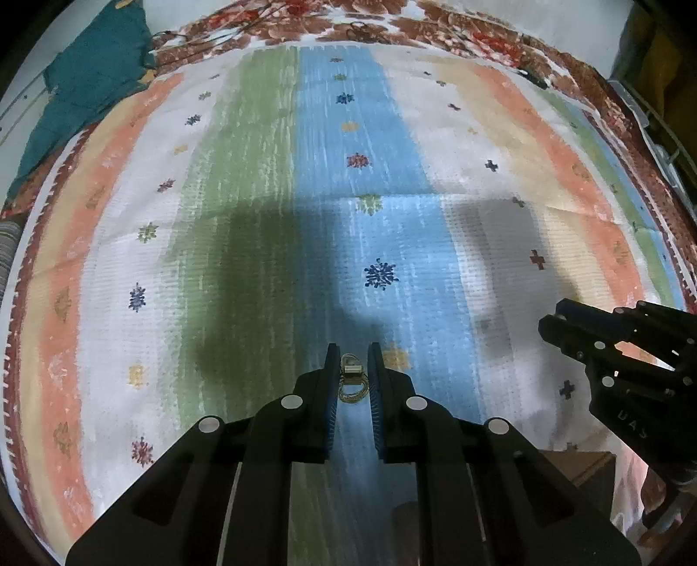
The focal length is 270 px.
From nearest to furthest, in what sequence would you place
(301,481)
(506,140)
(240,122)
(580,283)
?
(301,481), (580,283), (240,122), (506,140)

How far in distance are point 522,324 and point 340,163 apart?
0.658 ft

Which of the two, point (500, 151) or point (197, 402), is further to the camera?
point (500, 151)

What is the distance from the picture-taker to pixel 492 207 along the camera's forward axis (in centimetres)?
20.8

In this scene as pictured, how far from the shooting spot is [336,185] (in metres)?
0.207

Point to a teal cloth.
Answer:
(91, 82)

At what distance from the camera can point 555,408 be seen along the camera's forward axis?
151 millimetres

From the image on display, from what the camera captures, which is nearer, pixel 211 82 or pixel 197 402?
pixel 197 402

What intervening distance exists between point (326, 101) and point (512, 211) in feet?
0.771

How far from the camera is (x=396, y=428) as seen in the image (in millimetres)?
67

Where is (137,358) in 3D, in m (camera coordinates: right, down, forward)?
(-0.157, 0.052, 0.142)

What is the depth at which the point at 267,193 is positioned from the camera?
0.201 m

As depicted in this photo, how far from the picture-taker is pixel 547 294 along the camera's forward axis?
183 millimetres

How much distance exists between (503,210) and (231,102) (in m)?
0.332

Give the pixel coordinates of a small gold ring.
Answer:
[352,383]

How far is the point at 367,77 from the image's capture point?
0.931 ft

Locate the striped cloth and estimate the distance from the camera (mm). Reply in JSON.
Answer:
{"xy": [244, 227], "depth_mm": 187}

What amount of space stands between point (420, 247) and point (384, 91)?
0.233m

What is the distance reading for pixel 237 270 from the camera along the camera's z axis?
174 millimetres

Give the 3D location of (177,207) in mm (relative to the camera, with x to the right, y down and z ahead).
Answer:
(-152, -70, 189)
